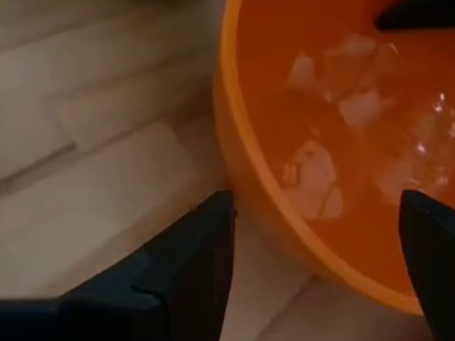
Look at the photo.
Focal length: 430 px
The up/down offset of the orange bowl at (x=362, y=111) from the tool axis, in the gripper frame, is 3.6 cm down.
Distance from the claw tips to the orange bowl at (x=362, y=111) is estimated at 21.4 cm.
